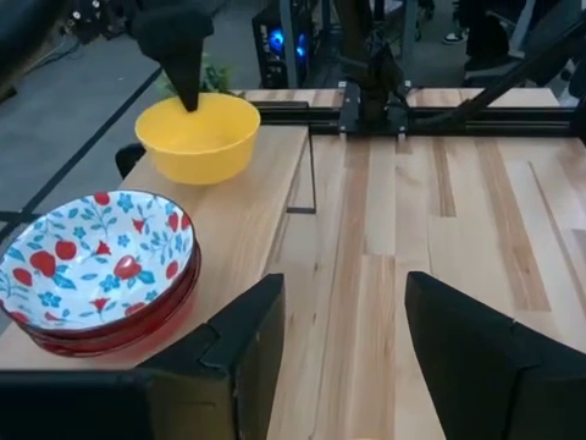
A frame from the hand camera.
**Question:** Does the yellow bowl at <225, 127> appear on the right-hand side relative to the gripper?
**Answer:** no

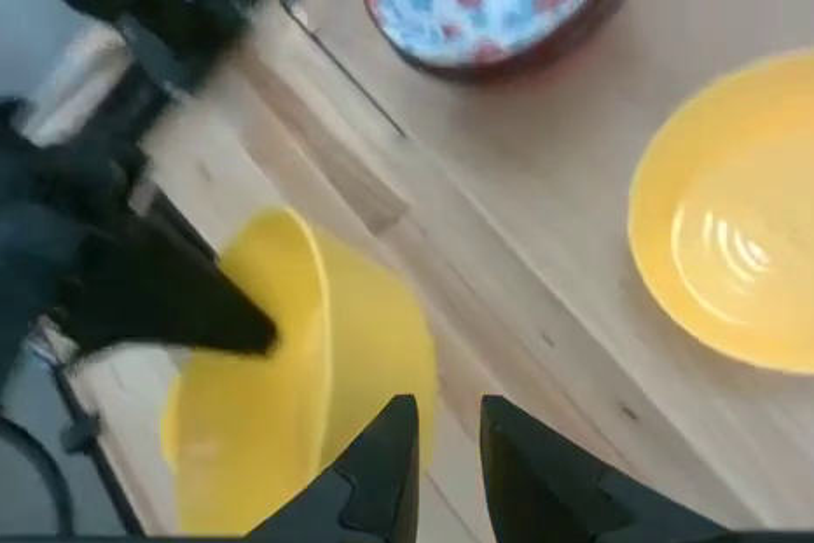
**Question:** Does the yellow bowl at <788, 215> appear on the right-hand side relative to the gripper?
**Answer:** yes

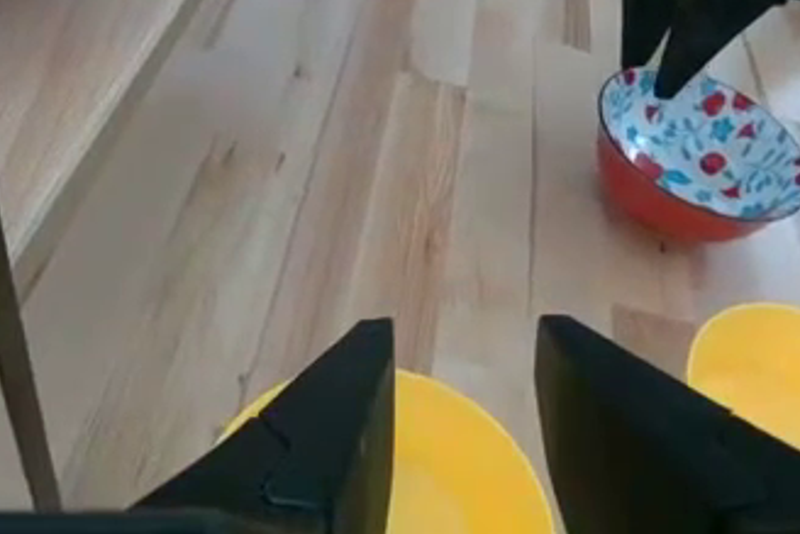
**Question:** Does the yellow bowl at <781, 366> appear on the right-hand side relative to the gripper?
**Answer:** yes

